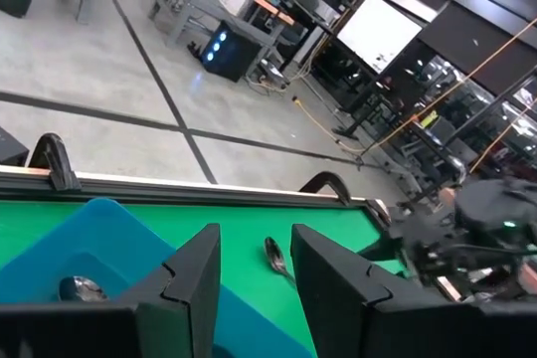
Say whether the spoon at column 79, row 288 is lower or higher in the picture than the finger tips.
lower

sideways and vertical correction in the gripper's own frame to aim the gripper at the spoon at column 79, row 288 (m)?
0.131 meters left, 0.115 meters down

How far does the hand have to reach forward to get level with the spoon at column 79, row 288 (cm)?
11.7 centimeters

